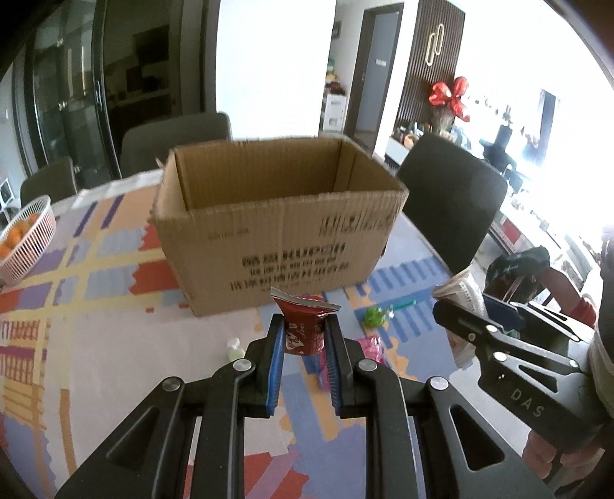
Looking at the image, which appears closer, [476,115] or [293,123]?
[293,123]

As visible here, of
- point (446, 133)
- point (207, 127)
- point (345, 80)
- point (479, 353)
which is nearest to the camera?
point (479, 353)

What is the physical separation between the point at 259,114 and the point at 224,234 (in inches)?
48.36

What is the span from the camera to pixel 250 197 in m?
0.316

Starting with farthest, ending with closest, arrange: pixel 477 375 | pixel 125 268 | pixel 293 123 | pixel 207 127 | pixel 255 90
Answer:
pixel 293 123, pixel 255 90, pixel 207 127, pixel 125 268, pixel 477 375

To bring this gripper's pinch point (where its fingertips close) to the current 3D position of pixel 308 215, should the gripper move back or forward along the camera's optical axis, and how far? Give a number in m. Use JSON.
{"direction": "forward", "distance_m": 0.058}

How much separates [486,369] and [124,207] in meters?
0.590

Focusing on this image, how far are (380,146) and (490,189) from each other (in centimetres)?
221.3

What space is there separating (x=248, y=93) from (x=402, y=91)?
66.48 inches

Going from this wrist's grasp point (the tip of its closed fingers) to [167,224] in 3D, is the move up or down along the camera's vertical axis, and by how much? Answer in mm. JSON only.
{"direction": "up", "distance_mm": 61}

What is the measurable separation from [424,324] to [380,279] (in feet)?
0.298

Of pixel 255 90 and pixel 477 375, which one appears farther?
pixel 255 90

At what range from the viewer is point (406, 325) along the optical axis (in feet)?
0.904

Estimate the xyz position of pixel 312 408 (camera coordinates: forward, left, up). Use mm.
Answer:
(201, -9, -146)

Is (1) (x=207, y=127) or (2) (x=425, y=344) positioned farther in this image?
(1) (x=207, y=127)

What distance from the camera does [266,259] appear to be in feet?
0.698

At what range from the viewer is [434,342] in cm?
26.0

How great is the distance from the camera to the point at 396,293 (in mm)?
310

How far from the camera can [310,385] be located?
21.7 centimetres

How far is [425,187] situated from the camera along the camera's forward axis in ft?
2.212

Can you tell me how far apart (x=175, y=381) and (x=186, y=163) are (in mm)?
262

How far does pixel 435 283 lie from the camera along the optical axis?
0.329m

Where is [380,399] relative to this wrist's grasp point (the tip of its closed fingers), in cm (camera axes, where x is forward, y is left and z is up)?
(-7.3, -2.3, -0.6)

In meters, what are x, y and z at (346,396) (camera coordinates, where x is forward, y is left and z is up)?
(0.066, -0.013, -0.043)

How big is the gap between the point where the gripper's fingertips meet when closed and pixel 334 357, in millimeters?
47

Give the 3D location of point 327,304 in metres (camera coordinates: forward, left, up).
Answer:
(0.120, -0.012, -0.022)

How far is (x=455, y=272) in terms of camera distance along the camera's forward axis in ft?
2.072
